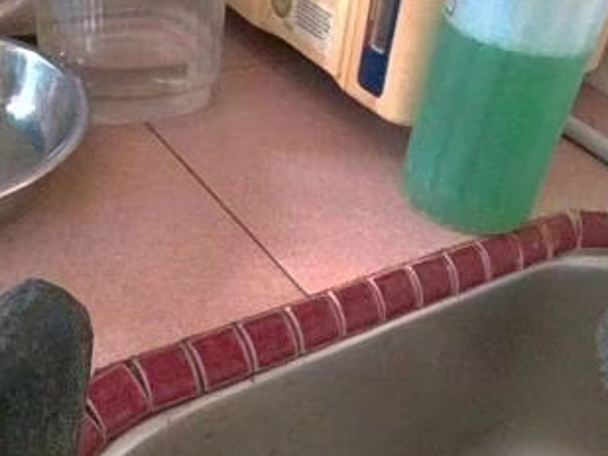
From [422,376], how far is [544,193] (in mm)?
108

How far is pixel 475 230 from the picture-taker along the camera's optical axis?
34.0cm

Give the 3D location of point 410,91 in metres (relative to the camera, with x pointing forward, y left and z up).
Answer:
(0.353, -0.046, 0.060)

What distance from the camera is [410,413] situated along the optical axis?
0.350m

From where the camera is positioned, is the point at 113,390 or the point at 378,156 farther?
the point at 378,156

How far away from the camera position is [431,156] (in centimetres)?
33.4

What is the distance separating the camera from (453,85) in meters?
0.313

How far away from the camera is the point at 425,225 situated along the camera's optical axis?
0.344 metres

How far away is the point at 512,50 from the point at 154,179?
15.7 cm

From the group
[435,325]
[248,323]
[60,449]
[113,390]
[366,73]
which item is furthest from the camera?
[366,73]

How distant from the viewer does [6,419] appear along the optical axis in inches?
2.74

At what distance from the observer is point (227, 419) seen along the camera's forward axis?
10.68 inches

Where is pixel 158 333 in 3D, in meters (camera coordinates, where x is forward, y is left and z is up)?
(0.269, 0.050, -0.036)

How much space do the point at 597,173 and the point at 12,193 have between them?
0.912ft

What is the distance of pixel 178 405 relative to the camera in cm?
25.5

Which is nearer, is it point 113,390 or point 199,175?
point 113,390

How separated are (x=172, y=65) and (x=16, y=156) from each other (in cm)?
8.3

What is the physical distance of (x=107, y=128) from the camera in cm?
37.5

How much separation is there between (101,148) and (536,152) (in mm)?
190

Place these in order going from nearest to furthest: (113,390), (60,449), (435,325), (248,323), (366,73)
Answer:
1. (60,449)
2. (113,390)
3. (248,323)
4. (435,325)
5. (366,73)

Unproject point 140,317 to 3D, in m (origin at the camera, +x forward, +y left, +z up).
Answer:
(0.273, 0.057, -0.031)

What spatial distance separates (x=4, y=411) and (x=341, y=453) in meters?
0.279

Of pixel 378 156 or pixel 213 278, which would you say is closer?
pixel 213 278
